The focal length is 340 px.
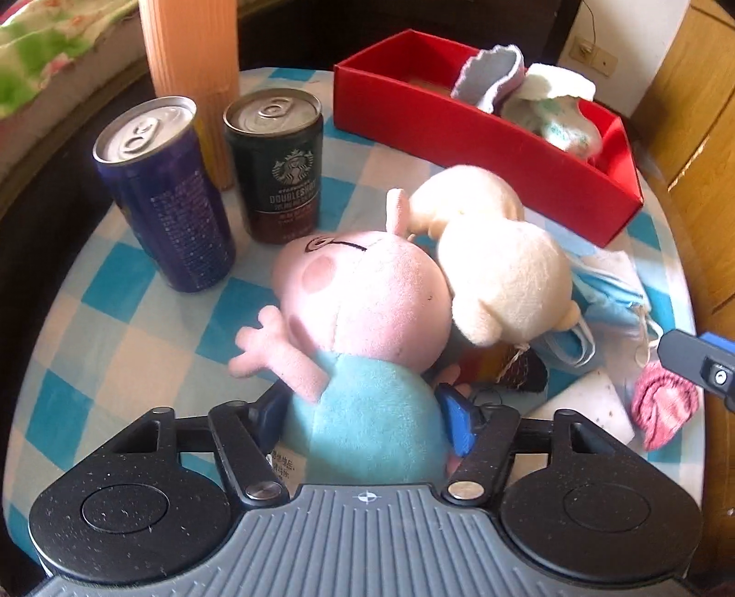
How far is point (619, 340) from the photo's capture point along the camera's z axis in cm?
21.6

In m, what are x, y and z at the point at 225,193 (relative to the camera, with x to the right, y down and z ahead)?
(-0.108, -0.090, 0.238)

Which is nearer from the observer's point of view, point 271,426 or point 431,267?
point 271,426

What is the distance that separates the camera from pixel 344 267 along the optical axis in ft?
0.443

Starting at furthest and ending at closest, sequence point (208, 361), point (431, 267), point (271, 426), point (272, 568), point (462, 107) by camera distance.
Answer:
point (462, 107) → point (208, 361) → point (431, 267) → point (271, 426) → point (272, 568)

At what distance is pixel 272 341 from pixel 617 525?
0.376 feet

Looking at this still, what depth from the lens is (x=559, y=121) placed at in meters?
0.251

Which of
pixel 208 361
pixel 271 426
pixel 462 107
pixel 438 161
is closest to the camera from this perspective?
pixel 271 426

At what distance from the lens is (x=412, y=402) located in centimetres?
10.8

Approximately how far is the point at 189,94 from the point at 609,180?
29.4 centimetres

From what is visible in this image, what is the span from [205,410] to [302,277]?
3.79 inches

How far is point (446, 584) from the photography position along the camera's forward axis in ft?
0.123

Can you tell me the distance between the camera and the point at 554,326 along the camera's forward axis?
15.1 cm

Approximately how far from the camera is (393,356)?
0.127 meters

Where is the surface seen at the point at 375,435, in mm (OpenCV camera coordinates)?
(3, 38, 99)

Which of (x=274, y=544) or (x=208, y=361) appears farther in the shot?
(x=208, y=361)

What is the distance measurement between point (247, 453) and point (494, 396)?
0.484ft

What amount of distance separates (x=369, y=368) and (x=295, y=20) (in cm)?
68.6

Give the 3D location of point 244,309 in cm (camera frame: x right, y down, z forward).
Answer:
(-7.4, -0.1, 19.8)

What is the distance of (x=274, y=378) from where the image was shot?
0.182 metres

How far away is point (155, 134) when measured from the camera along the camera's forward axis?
11.3 cm

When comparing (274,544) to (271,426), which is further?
(271,426)

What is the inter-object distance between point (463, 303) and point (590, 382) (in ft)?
0.400
